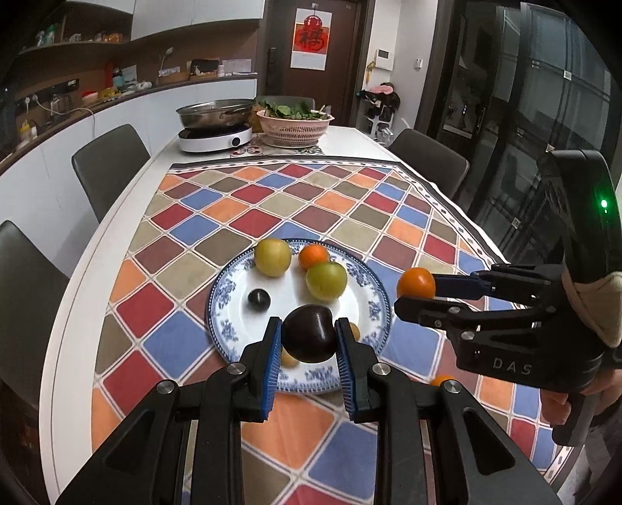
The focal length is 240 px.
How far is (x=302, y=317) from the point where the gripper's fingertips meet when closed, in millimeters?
23

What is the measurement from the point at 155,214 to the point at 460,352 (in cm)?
49.8

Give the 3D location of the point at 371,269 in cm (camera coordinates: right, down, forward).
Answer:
(8.6, 0.8, 31.9)

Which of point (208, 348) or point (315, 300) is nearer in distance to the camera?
point (208, 348)

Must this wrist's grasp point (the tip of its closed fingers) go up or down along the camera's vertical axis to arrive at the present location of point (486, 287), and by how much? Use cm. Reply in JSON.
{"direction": "up", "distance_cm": 1.8}

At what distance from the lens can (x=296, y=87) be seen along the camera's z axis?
1784 mm

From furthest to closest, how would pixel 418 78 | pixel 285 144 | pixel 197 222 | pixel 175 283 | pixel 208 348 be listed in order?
1. pixel 418 78
2. pixel 285 144
3. pixel 197 222
4. pixel 175 283
5. pixel 208 348

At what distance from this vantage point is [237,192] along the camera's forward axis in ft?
1.52

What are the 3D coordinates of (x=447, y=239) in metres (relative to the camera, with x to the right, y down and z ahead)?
(0.282, -0.050, 0.427)

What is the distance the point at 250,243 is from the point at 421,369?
291 millimetres

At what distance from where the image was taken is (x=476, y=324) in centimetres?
9.8

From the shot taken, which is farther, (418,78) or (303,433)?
(418,78)

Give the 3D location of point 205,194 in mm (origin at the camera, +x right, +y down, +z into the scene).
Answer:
(-215, -145, 452)

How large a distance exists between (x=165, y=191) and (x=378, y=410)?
56.6 centimetres

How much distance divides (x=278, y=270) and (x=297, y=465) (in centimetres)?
21.9

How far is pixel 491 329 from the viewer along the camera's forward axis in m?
0.09

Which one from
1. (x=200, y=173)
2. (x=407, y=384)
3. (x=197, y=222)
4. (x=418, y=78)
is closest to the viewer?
(x=407, y=384)

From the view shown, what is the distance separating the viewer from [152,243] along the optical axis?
0.34 metres

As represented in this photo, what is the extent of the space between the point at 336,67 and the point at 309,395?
250.0 cm

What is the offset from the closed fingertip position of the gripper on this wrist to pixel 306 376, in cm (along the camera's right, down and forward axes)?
(-0.2, 7.4, 8.3)

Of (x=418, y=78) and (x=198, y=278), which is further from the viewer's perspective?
(x=418, y=78)

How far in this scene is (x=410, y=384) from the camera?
0.07 m

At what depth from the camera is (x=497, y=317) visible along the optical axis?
0.09 m

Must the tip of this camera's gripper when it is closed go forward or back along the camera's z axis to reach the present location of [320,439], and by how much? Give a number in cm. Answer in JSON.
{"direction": "forward", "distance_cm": 4.6}

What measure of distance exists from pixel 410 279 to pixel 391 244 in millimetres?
246

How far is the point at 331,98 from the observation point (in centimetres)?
192.0

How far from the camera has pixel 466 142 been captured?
5.400 ft
